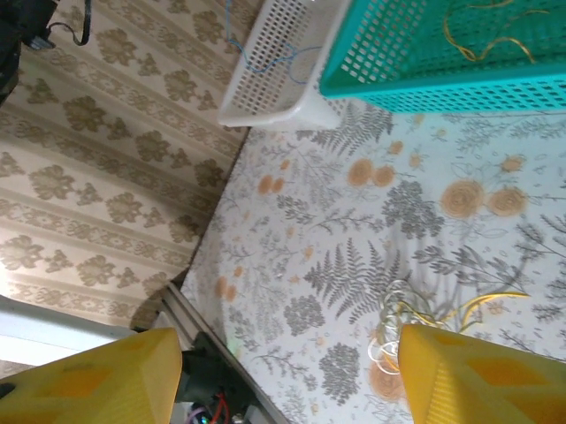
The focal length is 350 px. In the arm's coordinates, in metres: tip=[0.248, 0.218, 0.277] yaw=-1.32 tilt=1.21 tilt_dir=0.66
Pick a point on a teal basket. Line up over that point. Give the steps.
Teal basket: at (393, 61)
Going straight down, the gripper lands at: (558, 400)
Error right in the picture ≈ -0.020 m
Error up in the picture ≈ 0.391 m
Picture right, in the arm's axes = (cos(yaw), sin(yaw)) = (cos(-1.32), sin(-1.32)) = (0.248, -0.969)
Picture up, in the arm's axes = (-sin(yaw), cos(yaw)) = (0.969, 0.248)
Move = error right * picture right + error up * picture up = -0.020 * (0.248, -0.969) + 0.391 * (0.969, 0.248) = (0.374, 0.116) m
Goal = tip + move = (0.248, 0.218) + (0.374, 0.116) = (0.622, 0.334) m
Distance to move = sqrt(0.374^2 + 0.116^2) = 0.392 m
Lined up to begin with (within 0.02 m)? 0.392 >= 0.02, so no
